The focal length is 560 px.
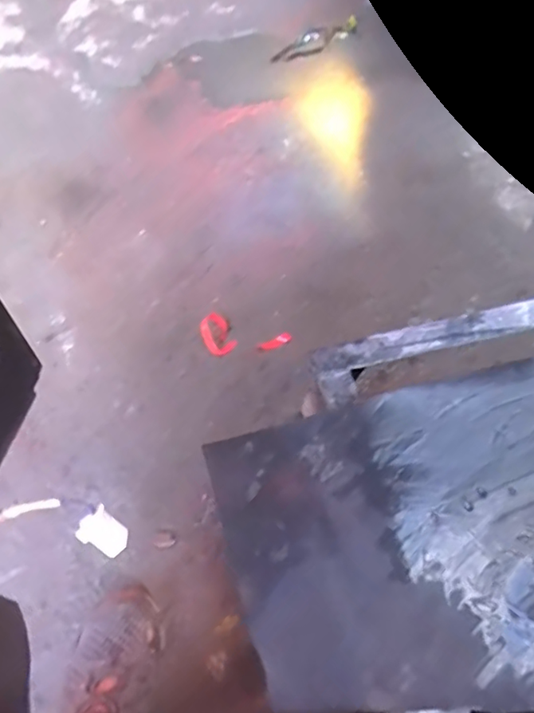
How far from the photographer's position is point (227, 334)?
875 millimetres

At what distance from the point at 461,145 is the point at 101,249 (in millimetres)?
683

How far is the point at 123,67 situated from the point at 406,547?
3.947 feet

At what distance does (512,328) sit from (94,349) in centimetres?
64.1

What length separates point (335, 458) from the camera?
418mm

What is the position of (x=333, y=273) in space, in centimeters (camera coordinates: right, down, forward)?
(10.9, -13.5, 92.0)

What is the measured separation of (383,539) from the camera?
0.382 m

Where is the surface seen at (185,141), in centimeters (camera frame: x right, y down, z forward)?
(-16.2, -42.6, 111.9)

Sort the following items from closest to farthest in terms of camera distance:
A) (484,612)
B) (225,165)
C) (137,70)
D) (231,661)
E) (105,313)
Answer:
1. (484,612)
2. (231,661)
3. (105,313)
4. (225,165)
5. (137,70)

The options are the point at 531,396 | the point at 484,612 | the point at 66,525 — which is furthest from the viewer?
the point at 66,525

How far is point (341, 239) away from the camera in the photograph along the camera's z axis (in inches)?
37.25

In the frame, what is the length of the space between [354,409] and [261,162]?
2.532 feet

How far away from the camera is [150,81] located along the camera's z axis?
47.66 inches

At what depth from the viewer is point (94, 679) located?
0.620 metres

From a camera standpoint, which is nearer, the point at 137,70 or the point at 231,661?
the point at 231,661

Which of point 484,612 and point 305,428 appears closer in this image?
point 484,612

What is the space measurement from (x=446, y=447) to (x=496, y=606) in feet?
0.351

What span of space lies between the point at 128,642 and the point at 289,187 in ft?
2.535

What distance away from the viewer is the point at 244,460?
17.22 inches

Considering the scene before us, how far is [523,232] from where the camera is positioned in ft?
3.042

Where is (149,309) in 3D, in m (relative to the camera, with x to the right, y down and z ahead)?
(-0.192, -0.076, 0.923)

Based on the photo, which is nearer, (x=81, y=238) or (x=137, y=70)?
(x=81, y=238)

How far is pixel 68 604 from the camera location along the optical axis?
702mm
